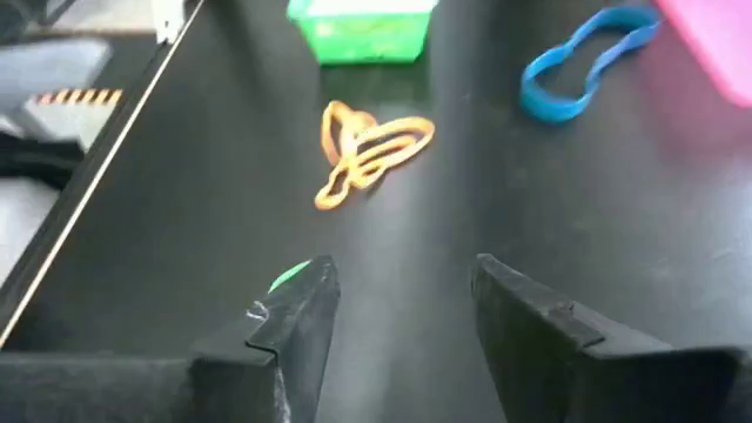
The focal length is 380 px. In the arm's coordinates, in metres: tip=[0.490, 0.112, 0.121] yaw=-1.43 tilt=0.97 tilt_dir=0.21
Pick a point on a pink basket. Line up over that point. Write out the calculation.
Pink basket: pixel (711, 22)
Where the gripper would land: (414, 368)
Error right in the image: about 0.246 m
Error up in the image: about 0.243 m
Image right, in the arm's axes = (cos(yaw), sin(yaw)) = (cos(-1.43), sin(-1.43)) = (0.140, -0.990)
Image up, in the arm's axes = (-sin(yaw), cos(yaw)) = (0.990, 0.140)
Move = error right * image right + error up * image up = 0.246 * (0.140, -0.990) + 0.243 * (0.990, 0.140) = (0.275, -0.210) m
Target = tip + move = (0.490, 0.112) + (0.275, -0.210) = (0.765, -0.098) m
Distance to move = sqrt(0.275^2 + (-0.210)^2) = 0.346 m
Lined up to begin with (within 0.02 m)? 0.346 >= 0.02, so no
